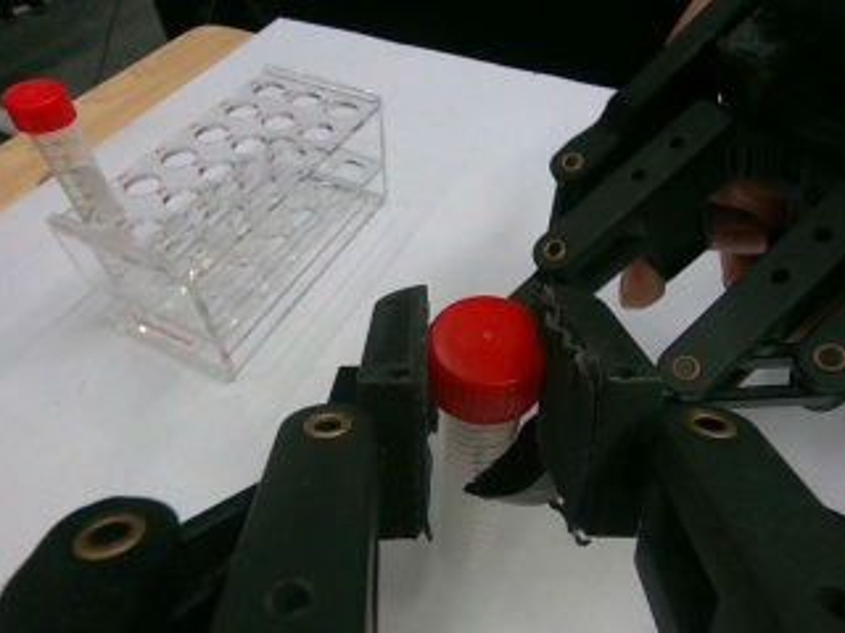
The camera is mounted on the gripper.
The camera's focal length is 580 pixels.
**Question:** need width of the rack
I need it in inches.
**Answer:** Edge to edge, the rack spans 4.1 inches.

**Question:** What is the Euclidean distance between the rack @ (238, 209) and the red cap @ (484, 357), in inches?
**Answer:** The vector from the rack to the red cap has a length of 8.0 inches.

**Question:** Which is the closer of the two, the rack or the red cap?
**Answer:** Of the rack and the red cap, the shallower in depth is the red cap.

